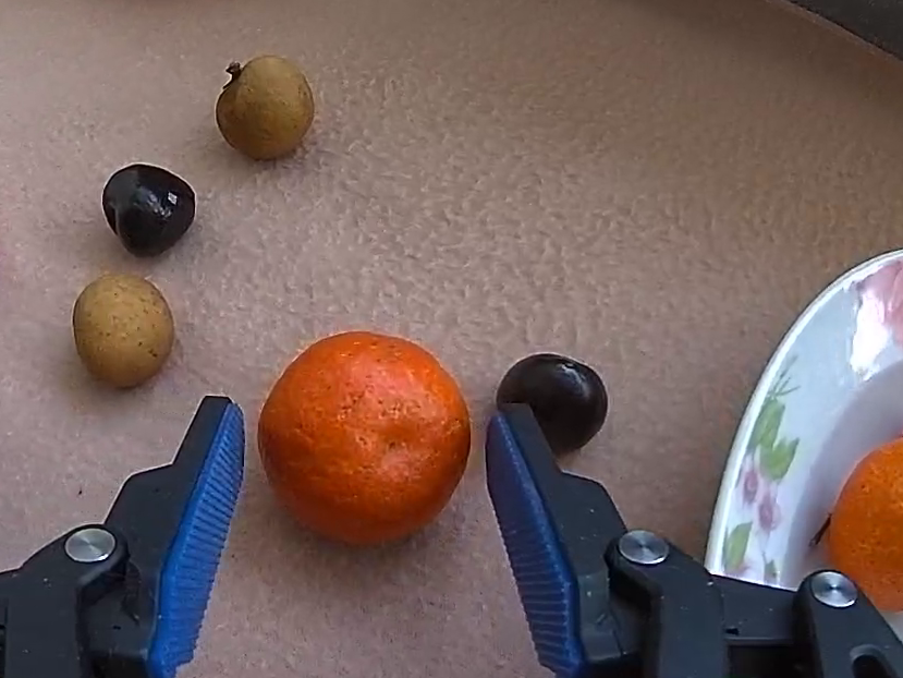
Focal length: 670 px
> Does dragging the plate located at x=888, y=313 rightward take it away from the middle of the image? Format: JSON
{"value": "yes"}
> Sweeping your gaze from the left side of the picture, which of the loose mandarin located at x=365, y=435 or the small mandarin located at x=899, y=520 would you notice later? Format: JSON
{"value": "the small mandarin"}
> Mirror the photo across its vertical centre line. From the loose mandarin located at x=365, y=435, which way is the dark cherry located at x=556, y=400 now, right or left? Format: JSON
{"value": "left"}
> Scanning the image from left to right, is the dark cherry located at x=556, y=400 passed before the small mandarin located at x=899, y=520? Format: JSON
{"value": "yes"}
